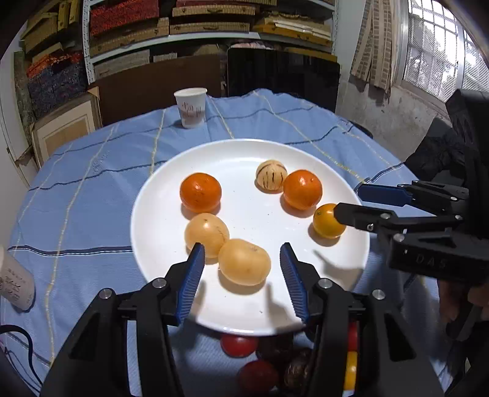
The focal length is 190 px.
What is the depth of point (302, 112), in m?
0.472
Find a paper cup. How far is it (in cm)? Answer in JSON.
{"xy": [191, 100], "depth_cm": 33.8}
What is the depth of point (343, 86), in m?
1.289
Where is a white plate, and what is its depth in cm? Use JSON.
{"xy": [253, 215], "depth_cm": 21.3}
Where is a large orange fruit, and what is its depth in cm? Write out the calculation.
Pixel: (303, 188)
Opposite edges: (302, 169), (302, 210)
Size in pixels = 210 − 169 = 41 px
Physical size ≈ 4.6 cm
Distance = focal length × physical size ÷ size in pixels = 190 × 4.6 ÷ 41 = 21.3 cm
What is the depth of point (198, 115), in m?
0.375
